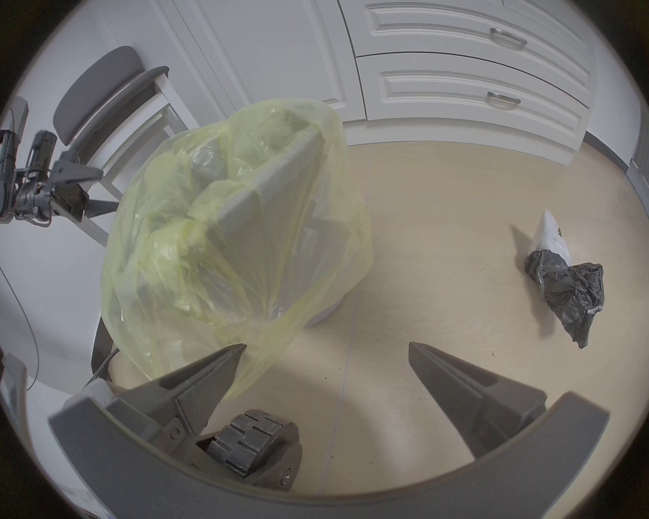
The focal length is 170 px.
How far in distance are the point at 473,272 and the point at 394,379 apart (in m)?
0.206

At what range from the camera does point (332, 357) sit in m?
0.236

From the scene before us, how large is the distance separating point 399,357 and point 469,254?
0.206 meters

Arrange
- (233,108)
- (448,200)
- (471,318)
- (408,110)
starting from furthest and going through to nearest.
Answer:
(233,108)
(408,110)
(448,200)
(471,318)

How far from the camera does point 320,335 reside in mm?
259

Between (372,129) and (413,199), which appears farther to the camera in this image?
(372,129)

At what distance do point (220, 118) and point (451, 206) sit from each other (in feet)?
2.476

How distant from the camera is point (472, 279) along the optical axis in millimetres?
227

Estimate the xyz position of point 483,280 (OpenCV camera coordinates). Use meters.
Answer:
(0.255, 0.033, 0.220)

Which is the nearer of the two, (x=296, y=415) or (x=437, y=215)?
(x=296, y=415)

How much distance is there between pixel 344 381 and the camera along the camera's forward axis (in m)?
0.215

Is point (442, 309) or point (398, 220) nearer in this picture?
point (442, 309)

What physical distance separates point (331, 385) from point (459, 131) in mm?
695

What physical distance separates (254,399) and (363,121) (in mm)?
712

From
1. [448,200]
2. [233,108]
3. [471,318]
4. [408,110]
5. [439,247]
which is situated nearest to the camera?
[471,318]

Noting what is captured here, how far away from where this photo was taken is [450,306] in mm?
221

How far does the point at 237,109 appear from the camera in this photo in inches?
16.85

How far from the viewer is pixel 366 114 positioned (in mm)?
411

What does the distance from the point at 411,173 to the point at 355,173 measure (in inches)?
5.65

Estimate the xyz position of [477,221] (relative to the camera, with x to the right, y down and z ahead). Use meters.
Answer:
(0.296, -0.073, 0.268)

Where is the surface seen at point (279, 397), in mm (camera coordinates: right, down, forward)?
(-69, 213, 224)

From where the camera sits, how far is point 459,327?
203mm

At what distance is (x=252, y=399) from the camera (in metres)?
0.228
